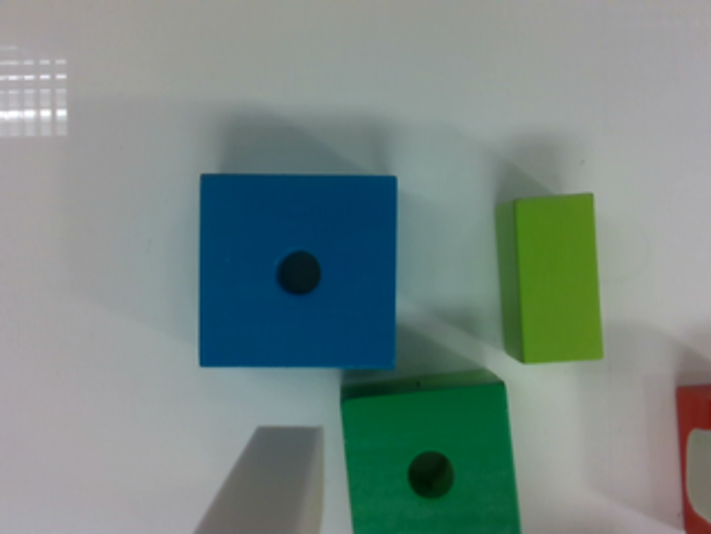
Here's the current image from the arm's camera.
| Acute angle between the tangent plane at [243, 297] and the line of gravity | 89° |
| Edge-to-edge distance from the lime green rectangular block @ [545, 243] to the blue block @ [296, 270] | 4.0 cm |
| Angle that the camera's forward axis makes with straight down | 2° |
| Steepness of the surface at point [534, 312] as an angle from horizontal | 1° |
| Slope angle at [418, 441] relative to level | 3° |
